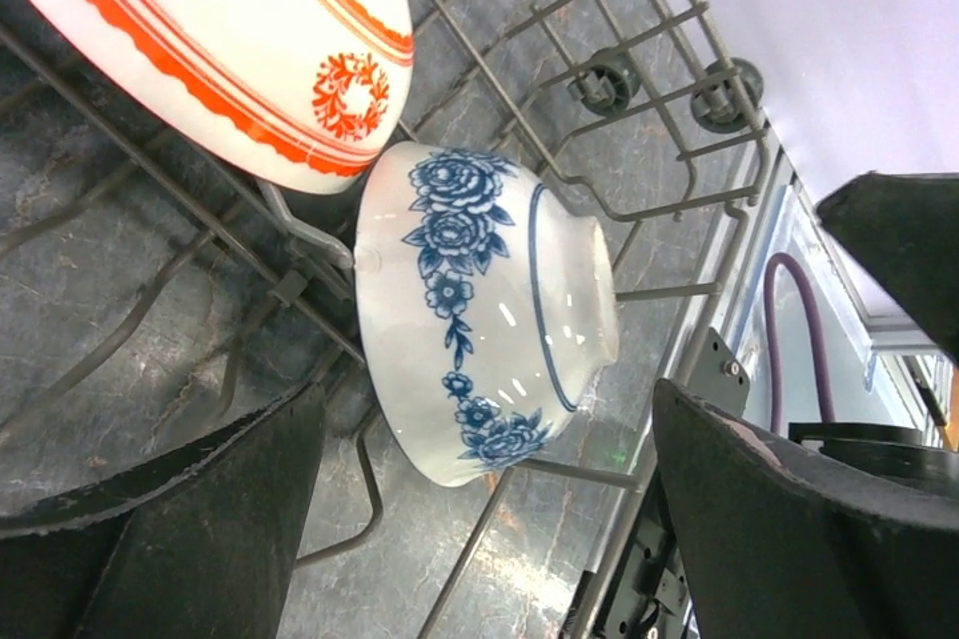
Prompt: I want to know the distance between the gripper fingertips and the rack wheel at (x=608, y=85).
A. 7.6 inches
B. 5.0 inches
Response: A

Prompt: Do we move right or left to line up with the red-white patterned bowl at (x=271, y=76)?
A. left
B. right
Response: A

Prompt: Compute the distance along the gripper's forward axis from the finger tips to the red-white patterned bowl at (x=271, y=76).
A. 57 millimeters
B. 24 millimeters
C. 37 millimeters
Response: C

